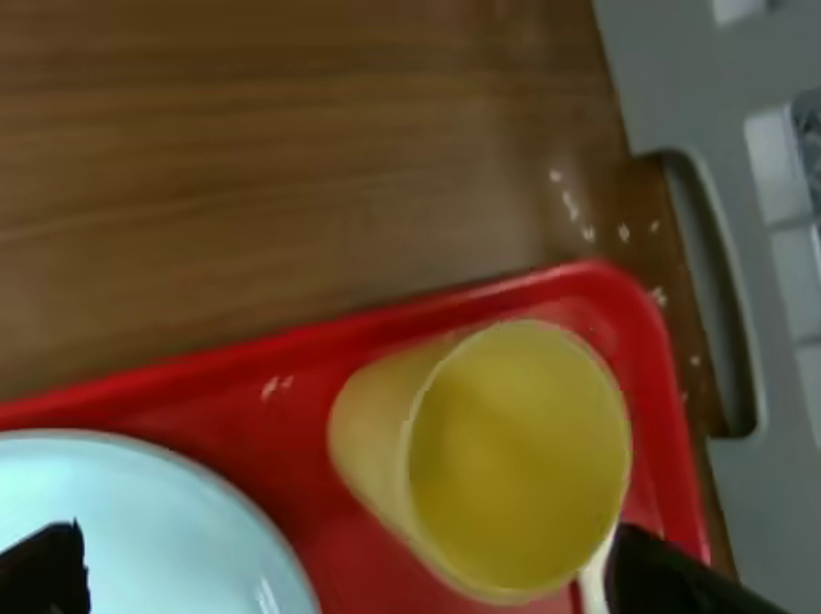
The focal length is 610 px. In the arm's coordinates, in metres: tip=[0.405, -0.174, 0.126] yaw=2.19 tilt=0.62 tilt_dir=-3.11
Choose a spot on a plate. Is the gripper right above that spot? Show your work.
Plate: at (205, 611)
Going straight down, the gripper lands at: (210, 451)
Gap right in the image ≈ -0.001 m
Gap up in the image ≈ -0.055 m
Image right, in the arm's axes = (cos(yaw), sin(yaw)) = (cos(2.19), sin(2.19)) = (-0.580, 0.814)
Image up, in the arm's axes = (-sin(yaw), cos(yaw)) = (-0.814, -0.580)
Move = gap right × image right + gap up × image up = -0.001 × (-0.580, 0.814) + (-0.055) × (-0.814, -0.580) = (0.045, 0.031) m
New position = tip + move = (0.405, -0.174) + (0.045, 0.031) = (0.450, -0.143) m
Distance to move = √(0.045² + 0.031²) = 0.055 m
Lined up (within 0.02 m)? 0.055 ≥ 0.02, so no
